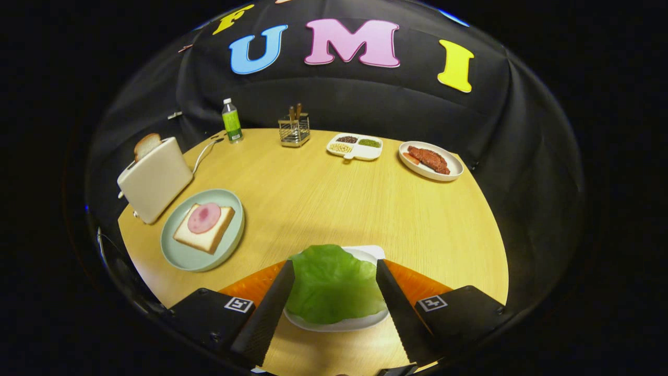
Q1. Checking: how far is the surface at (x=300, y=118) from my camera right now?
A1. I'd say 0.522 meters.

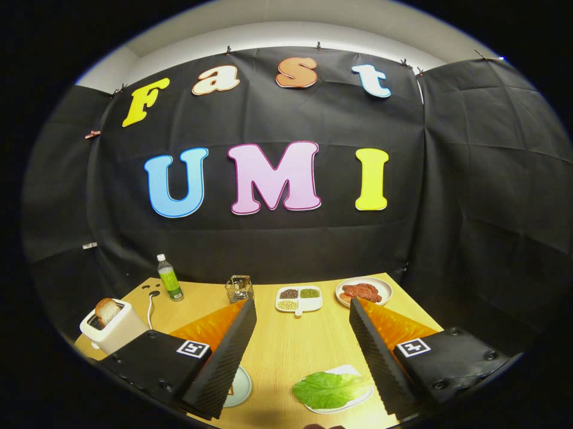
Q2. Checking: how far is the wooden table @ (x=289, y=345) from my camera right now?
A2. I'd say 0.398 meters.

